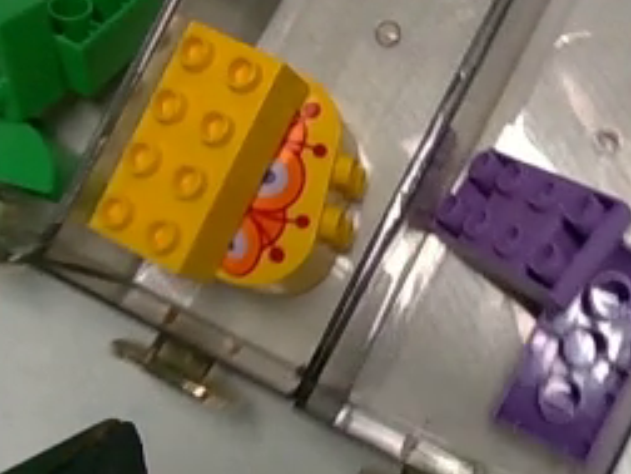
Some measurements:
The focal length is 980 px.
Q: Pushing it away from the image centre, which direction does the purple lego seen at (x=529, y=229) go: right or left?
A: Right
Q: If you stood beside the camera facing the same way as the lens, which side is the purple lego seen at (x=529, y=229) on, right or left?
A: Right
